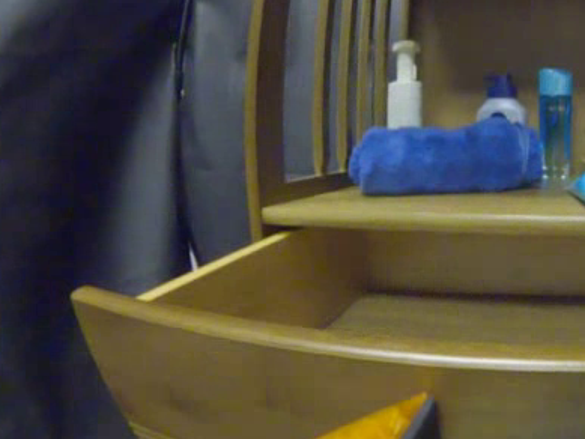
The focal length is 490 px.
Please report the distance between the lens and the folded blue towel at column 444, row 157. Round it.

0.39 m

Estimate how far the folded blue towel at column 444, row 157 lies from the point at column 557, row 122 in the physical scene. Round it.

0.20 m

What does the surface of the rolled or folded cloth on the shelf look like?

Soft and fuzzy

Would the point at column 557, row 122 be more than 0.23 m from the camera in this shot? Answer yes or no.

yes

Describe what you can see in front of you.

A wooden piece of furniture has a curved-front drawer pulled open, and the visible part of its inside looks empty. On the shelf above it are a folded blue towel and some bottles, with slatted wood at the side. Dark fabric-like material hangs on the left, and something orange and dark pokes in at the bottom.

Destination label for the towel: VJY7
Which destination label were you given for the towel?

The destination label for the towel is VJY7.

